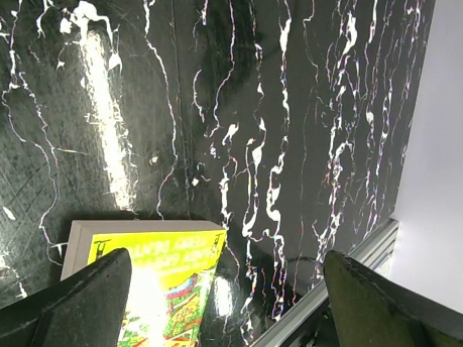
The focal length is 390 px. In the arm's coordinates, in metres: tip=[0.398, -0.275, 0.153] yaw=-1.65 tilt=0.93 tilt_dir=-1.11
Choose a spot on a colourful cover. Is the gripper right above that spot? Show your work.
Colourful cover: at (175, 263)
Going straight down, the gripper lands at: (54, 168)
Offset right in the image ~ 0.067 m
Offset up in the image ~ -0.090 m
Image right, in the arm's axes = (cos(yaw), sin(yaw)) = (cos(-1.65), sin(-1.65)) = (-0.079, -0.997)
Image up, in the arm's axes = (-sin(yaw), cos(yaw)) = (0.997, -0.079)
Move = offset right * image right + offset up * image up = 0.067 * (-0.079, -0.997) + (-0.090) * (0.997, -0.079) = (-0.095, -0.060) m
New position = tip + move = (0.398, -0.275) + (-0.095, -0.060) = (0.303, -0.335) m
Distance to move = sqrt((-0.095)**2 + (-0.060)**2) = 0.112 m
Lined up (within 0.02 m)? 0.112 >= 0.02, so no
